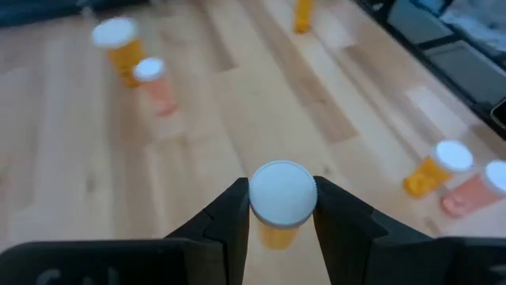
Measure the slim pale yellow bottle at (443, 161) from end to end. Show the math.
Real size ≈ 6.3 cm
Endpoints: (403, 185), (467, 148)
Size in the image = √((467 - 403)² + (185 - 148)²) = 74 px
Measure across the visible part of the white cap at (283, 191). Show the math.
Real size ≈ 2.6 cm
Endpoints: (283, 161), (283, 227)
Size in the image = 227 - 161 = 66 px
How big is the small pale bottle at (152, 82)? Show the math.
Real size ≈ 6.7 cm
Endpoints: (146, 59), (163, 116)
Size in the image = √((163 - 146)² + (116 - 59)²) = 59 px
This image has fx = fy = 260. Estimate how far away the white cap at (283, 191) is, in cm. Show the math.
Distance from the camera = focal length × real size / size in the image = 260 × 2.6 / 66 = 10.2 cm
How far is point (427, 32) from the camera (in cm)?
170.8
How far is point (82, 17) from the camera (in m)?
0.41
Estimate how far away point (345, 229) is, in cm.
7.1
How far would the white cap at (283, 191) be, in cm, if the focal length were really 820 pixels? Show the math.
Distance from the camera = focal length × real size / size in the image = 820 × 2.6 / 66 = 32.3 cm
